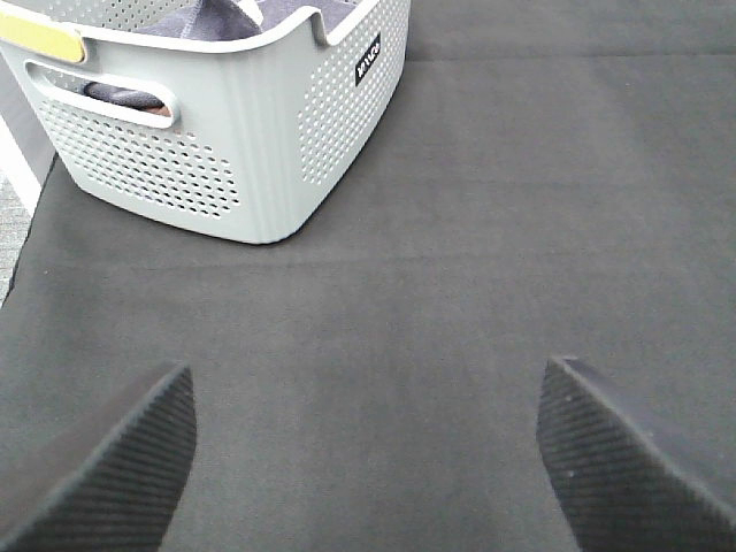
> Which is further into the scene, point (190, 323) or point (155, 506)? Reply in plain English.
It's point (190, 323).
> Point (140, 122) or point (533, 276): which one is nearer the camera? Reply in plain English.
Point (140, 122) sits closer.
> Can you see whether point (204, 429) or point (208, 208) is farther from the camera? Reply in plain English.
Point (208, 208) is farther.
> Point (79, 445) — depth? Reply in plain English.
It's 8.3 centimetres away.
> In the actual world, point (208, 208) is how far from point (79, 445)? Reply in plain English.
Roughly 38.3 centimetres in a straight line.
